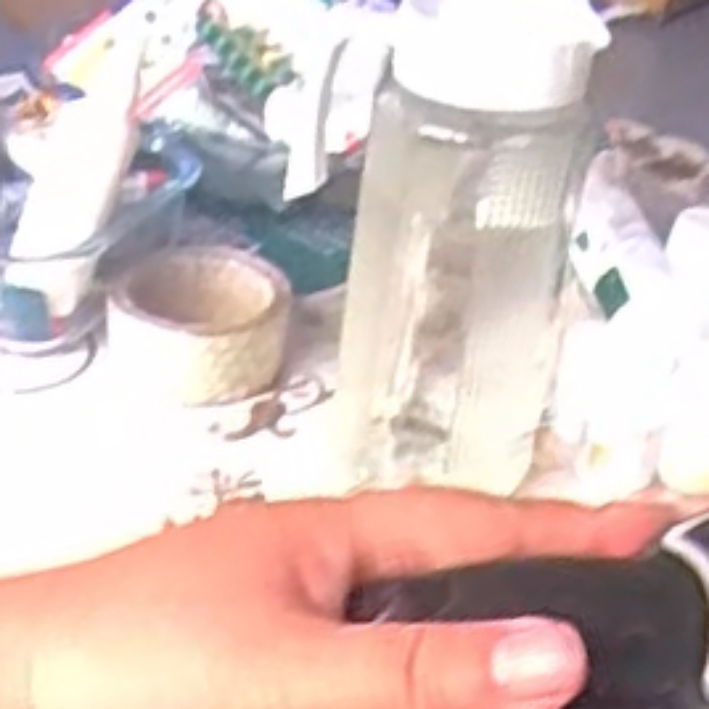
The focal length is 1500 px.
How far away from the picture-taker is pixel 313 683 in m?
0.279

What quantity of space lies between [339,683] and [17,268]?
17.00 inches

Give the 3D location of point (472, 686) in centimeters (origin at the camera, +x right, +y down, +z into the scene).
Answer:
(2.1, 6.0, 27.4)

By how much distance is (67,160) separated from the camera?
706 millimetres

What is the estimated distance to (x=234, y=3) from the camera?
898 mm

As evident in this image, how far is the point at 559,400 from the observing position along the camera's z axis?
0.675 meters

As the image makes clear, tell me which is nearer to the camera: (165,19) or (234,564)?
(234,564)

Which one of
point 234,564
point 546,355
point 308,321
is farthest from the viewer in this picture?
point 308,321

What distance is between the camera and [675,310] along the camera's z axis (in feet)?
2.139

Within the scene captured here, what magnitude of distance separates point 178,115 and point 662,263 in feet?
0.942

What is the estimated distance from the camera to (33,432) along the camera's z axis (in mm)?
680

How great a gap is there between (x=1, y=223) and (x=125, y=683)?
1.529ft

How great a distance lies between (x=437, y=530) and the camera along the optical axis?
12.70 inches

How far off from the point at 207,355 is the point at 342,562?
377 millimetres

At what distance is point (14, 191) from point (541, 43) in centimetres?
28.4

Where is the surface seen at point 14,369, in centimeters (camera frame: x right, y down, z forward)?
(-16.0, 0.7, 69.5)

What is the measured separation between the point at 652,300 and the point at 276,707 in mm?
407

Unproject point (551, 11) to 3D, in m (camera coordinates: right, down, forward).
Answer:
(0.071, -0.125, 0.552)

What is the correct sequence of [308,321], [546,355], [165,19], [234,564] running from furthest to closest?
1. [165,19]
2. [308,321]
3. [546,355]
4. [234,564]

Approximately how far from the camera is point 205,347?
676 millimetres

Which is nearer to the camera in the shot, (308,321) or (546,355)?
(546,355)

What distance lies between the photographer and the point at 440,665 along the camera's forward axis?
0.276m
